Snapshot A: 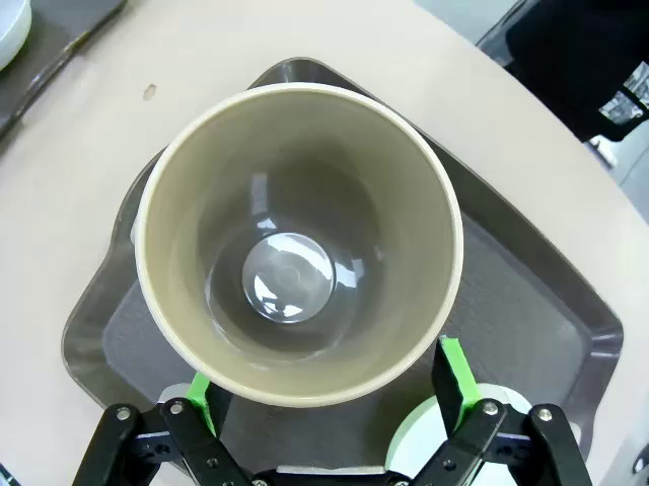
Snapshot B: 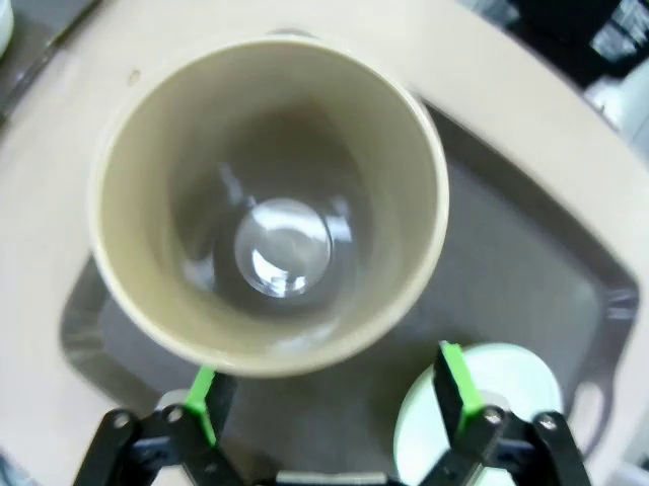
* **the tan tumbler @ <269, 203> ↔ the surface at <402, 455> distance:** 0.17 m
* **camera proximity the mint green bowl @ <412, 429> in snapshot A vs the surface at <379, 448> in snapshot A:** the mint green bowl @ <412, 429> in snapshot A
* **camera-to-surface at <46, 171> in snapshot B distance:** 0.23 m
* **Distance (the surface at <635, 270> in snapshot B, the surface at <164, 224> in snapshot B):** 0.39 m
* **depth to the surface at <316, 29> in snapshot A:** 0.29 m
